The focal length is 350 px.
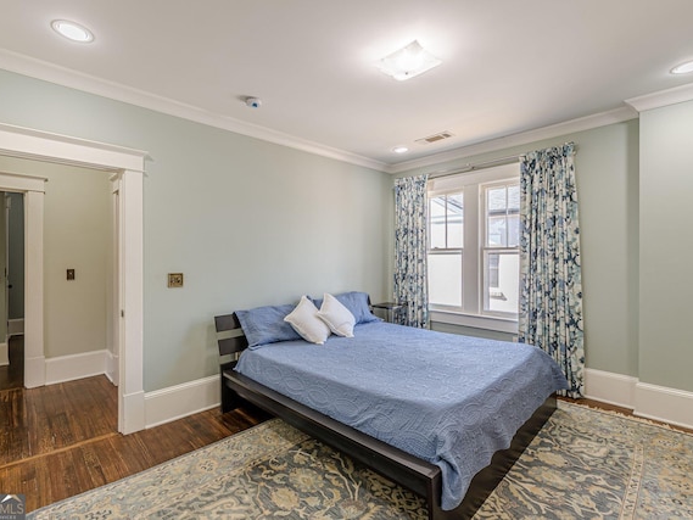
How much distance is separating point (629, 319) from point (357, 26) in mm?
3428

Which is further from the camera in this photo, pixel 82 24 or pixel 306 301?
pixel 306 301

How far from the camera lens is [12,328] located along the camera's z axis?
6.05m

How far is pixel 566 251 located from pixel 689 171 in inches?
42.0

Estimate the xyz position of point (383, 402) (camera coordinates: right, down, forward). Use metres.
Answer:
(0.21, 0.84, 2.06)

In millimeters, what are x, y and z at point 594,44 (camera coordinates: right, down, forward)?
(1550, -1348, 2215)

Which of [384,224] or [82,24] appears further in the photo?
[384,224]

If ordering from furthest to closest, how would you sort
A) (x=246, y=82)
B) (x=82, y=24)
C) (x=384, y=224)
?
1. (x=384, y=224)
2. (x=246, y=82)
3. (x=82, y=24)

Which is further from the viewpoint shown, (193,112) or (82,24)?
(193,112)

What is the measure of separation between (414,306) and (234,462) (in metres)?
3.02

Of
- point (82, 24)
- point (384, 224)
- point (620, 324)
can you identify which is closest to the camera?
point (82, 24)

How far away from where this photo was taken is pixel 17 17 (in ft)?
6.12

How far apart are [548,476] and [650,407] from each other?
156 cm

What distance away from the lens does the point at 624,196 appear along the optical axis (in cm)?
330

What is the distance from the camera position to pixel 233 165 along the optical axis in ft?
11.1

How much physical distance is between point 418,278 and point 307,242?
5.28 feet

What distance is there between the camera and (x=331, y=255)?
173 inches

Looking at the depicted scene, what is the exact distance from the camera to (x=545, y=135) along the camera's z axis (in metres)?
3.70

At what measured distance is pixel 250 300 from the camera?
11.6ft

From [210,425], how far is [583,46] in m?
3.87

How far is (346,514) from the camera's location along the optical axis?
1.87m

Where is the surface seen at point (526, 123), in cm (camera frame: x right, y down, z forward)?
(180, -137, 353)

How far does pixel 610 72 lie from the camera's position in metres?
2.57
